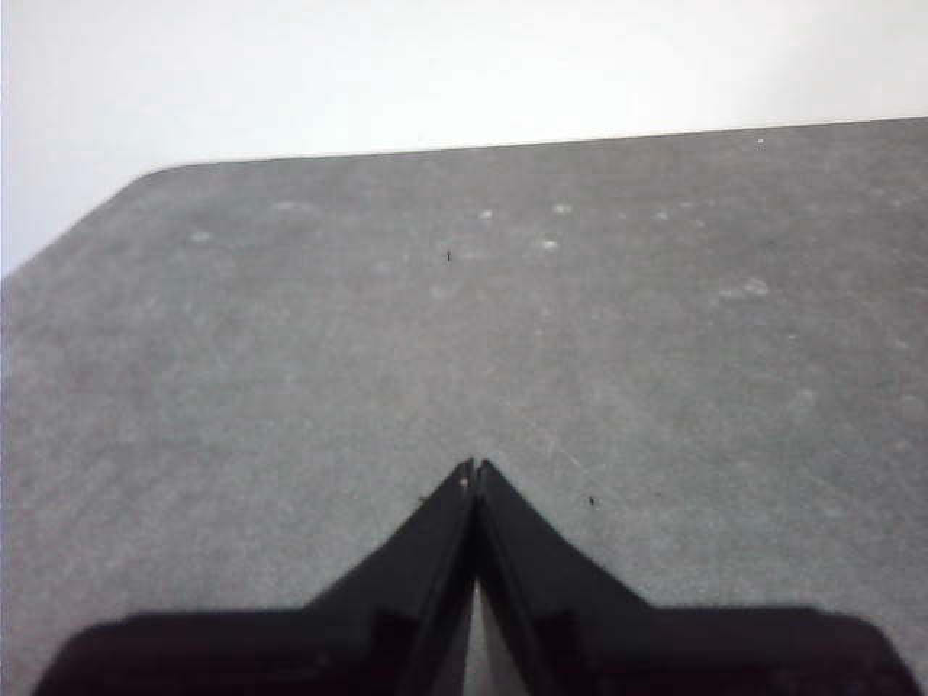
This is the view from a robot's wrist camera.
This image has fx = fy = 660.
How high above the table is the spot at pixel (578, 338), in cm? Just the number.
0.0

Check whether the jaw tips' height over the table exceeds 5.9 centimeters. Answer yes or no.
yes

